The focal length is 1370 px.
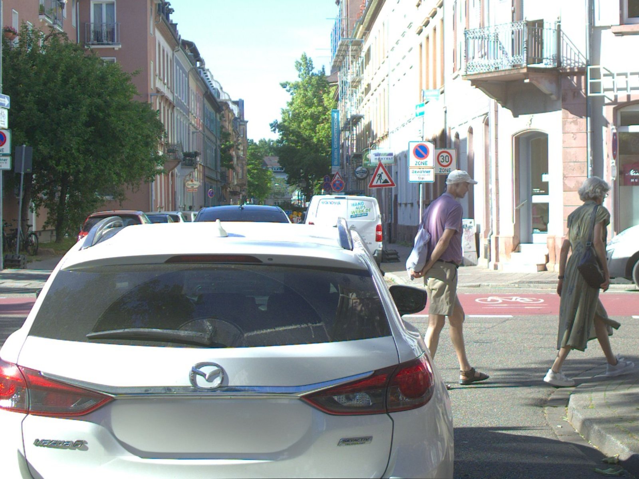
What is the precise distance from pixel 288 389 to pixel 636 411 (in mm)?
5608

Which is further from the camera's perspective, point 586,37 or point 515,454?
point 586,37

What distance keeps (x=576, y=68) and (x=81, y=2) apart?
134 feet

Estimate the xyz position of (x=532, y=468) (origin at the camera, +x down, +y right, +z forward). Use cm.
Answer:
(137, 127, 821)

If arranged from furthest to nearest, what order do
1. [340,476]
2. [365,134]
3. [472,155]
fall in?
1. [365,134]
2. [472,155]
3. [340,476]

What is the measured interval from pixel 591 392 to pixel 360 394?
661cm

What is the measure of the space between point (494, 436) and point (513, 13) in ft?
71.7

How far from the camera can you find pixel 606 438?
29.3 feet

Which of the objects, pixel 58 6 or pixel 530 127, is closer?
pixel 530 127

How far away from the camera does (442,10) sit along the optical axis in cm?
4453

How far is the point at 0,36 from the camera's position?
46.8 m

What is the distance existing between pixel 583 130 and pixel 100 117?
1809cm

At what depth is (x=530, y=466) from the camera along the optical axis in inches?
324

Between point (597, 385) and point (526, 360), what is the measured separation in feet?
6.22

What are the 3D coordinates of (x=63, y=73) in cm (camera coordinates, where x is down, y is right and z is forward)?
(-523, -810, 4331)

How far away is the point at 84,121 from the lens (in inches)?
1627

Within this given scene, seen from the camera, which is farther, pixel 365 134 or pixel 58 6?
pixel 365 134

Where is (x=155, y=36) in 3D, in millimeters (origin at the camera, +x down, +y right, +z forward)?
(-10046, -8173, 68005)

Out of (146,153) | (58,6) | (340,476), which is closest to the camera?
(340,476)

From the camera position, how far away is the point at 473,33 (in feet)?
120

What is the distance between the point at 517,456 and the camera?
8.58 m

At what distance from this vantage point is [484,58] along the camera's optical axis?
1339 inches

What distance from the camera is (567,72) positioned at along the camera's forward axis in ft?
93.0
